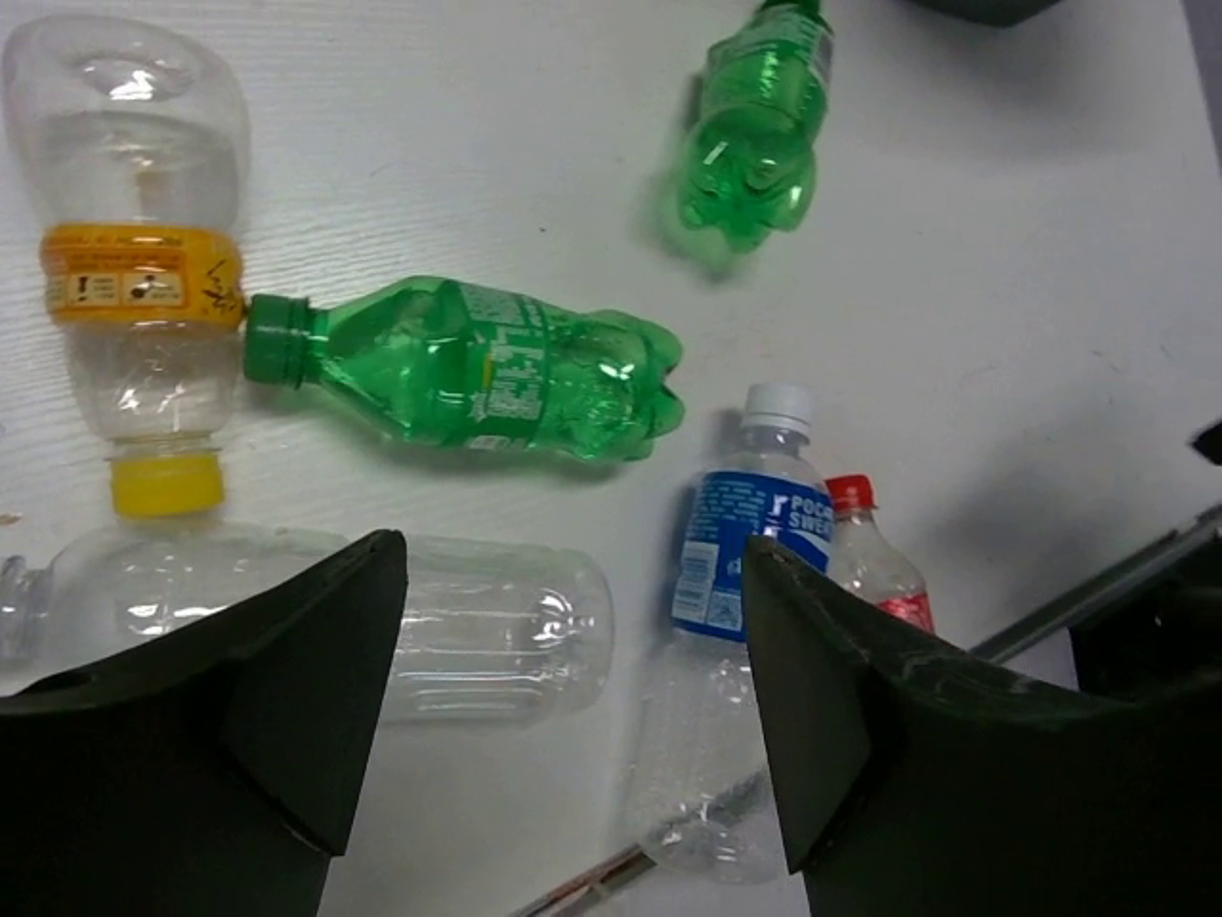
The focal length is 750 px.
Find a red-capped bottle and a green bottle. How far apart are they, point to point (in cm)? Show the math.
Red-capped bottle: pixel (867, 564), depth ~ 36.5 cm
Green bottle: pixel (447, 362), depth ~ 25.4 cm
Gap in the image plane ~ 20.1 cm
Depth gap = 36.5 - 25.4 = 11.1 cm
Distance = sqrt(gap in the image plane**2 + depth gap**2) = sqrt(20.1**2 + 11.1**2) = 23.0 cm
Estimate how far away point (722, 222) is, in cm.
33.4
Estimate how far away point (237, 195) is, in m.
0.262
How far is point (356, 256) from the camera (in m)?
0.297
